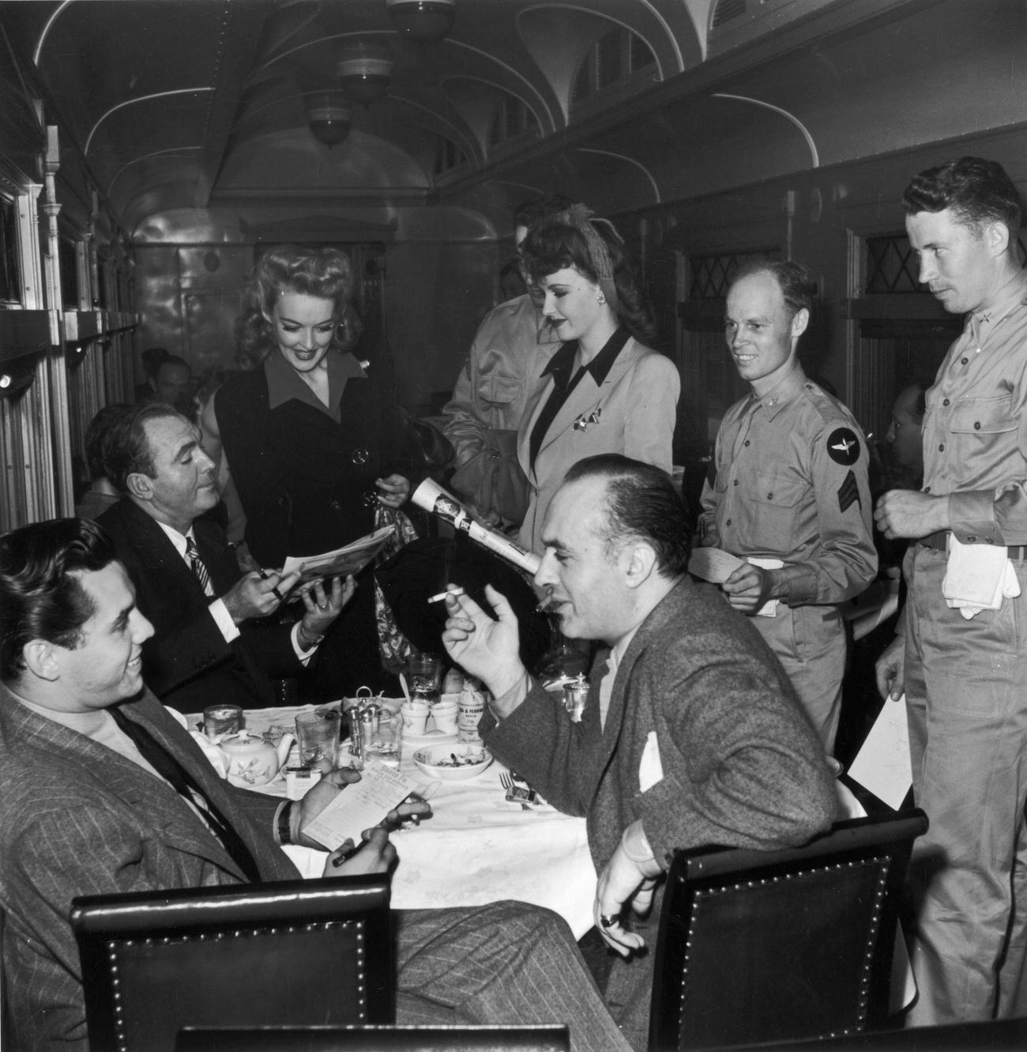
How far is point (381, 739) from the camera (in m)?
2.311
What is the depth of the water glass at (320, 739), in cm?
222.7
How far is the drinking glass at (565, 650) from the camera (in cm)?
276.2
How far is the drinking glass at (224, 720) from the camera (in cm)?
232.2
